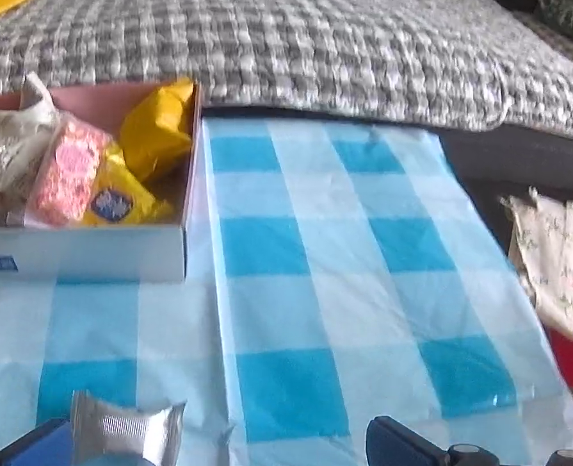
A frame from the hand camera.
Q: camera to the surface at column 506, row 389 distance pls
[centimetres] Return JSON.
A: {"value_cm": 26.1}
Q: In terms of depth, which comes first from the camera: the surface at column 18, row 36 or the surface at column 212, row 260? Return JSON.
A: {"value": "surface at column 212, row 260"}
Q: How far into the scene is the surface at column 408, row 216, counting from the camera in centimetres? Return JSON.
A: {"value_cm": 37.1}
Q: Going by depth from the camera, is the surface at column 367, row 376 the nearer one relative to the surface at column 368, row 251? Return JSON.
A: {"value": true}
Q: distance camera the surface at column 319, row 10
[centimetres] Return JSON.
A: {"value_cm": 51.5}
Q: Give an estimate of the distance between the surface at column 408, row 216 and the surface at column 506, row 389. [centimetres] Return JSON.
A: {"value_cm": 15.8}
